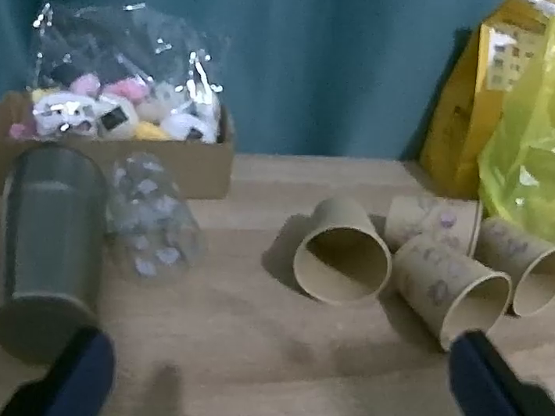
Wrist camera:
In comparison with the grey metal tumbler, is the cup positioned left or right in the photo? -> right
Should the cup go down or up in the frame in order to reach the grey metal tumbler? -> up
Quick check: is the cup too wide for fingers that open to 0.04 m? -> yes
